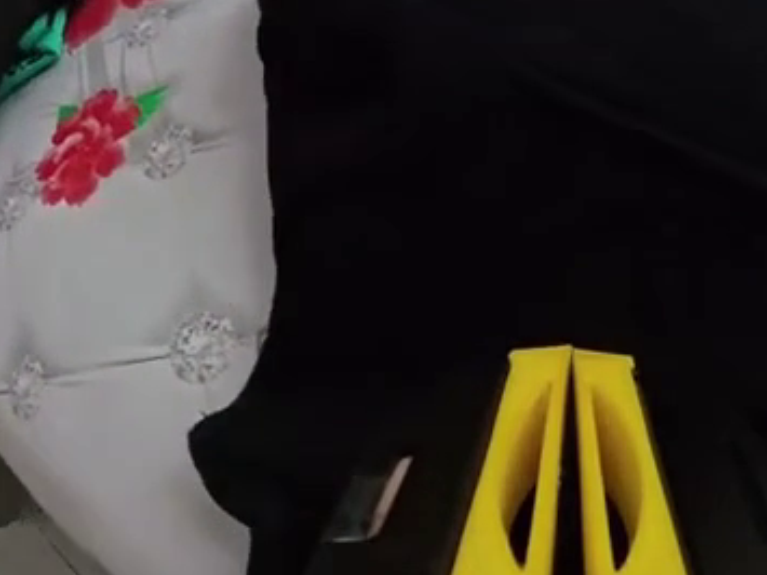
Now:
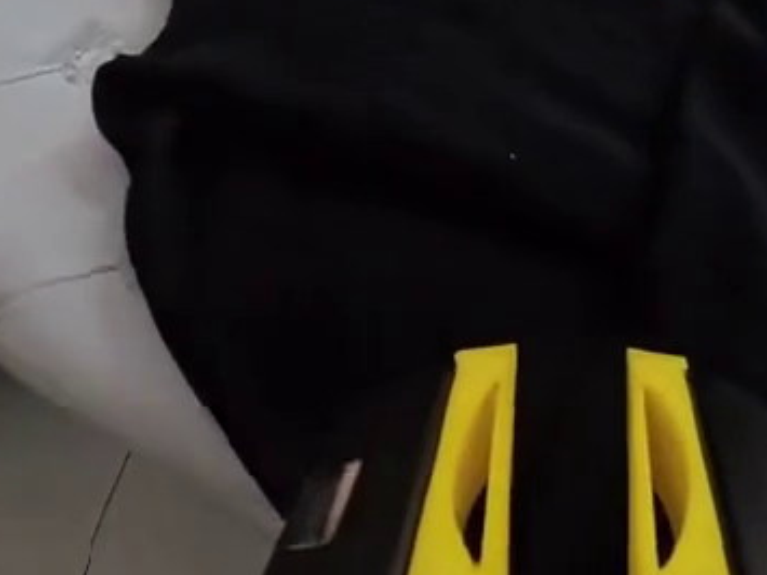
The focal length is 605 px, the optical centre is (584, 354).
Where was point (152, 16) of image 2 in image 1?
[259, 286]
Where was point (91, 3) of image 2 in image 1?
[195, 258]
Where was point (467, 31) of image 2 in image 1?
[633, 348]
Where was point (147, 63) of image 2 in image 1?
[242, 427]
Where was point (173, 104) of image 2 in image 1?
[279, 482]
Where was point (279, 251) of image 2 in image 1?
out of view
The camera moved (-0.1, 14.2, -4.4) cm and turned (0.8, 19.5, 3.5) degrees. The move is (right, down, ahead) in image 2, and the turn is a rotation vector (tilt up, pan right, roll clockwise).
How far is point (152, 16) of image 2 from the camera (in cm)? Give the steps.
Same point in image 1: (259, 286)
Lens distortion: too large to triangulate
Depth by eye ~ 21.4 cm
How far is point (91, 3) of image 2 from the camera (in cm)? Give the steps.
Same point in image 1: (195, 258)
Lens distortion: too large to triangulate
Depth by eye ~ 20.6 cm
